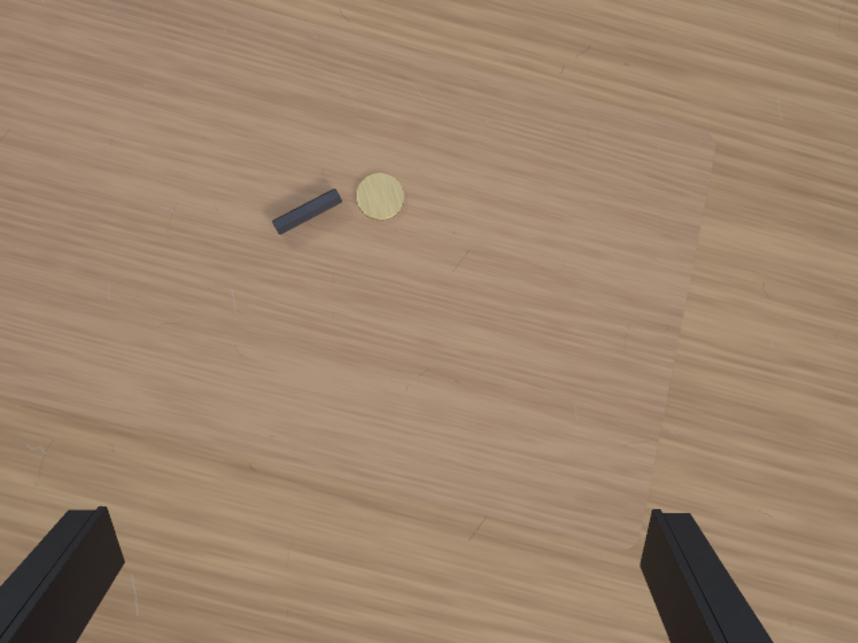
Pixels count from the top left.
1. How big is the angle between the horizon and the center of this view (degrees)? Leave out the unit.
82
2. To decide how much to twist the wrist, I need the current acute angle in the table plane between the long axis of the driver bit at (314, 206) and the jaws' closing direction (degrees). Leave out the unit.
30
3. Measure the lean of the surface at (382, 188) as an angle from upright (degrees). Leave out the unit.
90
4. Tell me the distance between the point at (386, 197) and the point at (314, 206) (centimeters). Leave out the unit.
3.6
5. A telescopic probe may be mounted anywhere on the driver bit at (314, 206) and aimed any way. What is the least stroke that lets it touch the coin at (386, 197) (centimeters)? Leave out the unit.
0.7
